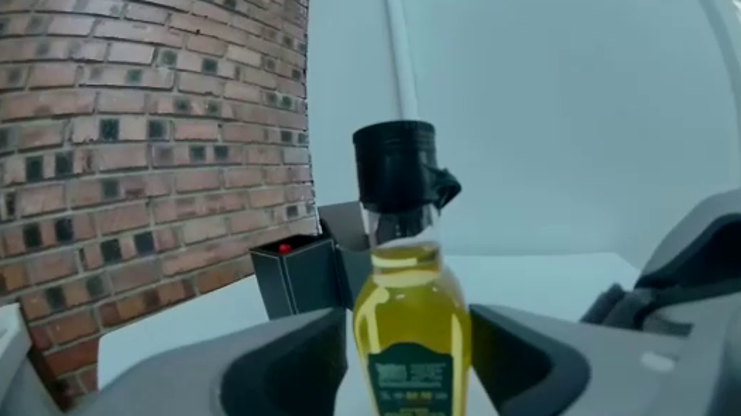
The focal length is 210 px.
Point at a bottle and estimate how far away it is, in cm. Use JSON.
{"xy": [410, 319], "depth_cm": 8.2}
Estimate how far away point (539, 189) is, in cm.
40.1
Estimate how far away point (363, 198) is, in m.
0.094
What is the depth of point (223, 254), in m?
0.428
